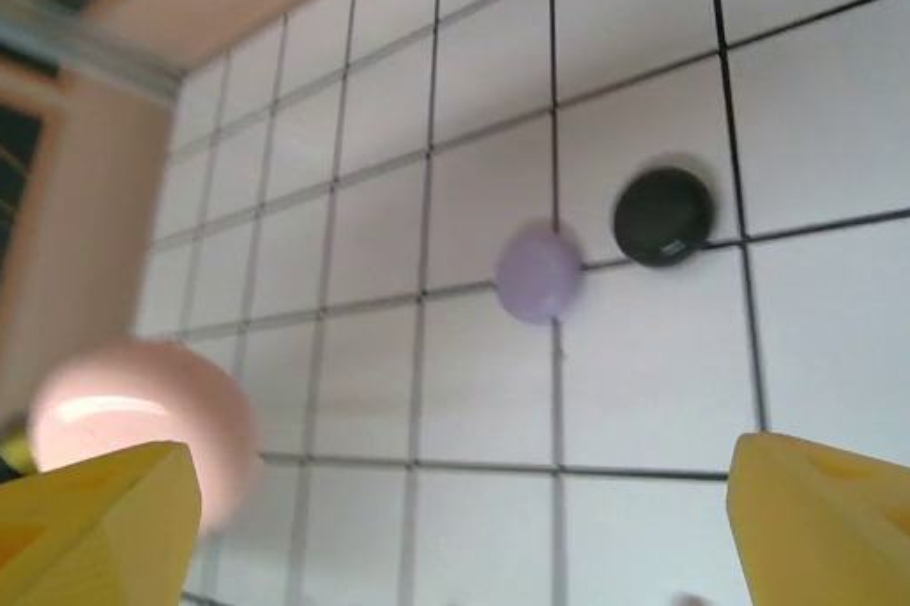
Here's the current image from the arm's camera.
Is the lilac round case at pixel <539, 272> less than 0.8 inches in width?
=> No.
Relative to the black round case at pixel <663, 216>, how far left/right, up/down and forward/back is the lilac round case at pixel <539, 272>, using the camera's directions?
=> Left: 2.0 inches / down: 1.1 inches / forward: 1.5 inches.
